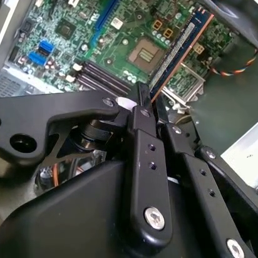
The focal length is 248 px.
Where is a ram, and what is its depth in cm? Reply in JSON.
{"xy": [182, 52], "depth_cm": 13.3}
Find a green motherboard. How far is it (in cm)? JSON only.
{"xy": [79, 27], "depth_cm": 32.8}
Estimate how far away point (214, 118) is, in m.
0.305
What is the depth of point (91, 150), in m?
0.105
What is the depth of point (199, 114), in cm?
33.9
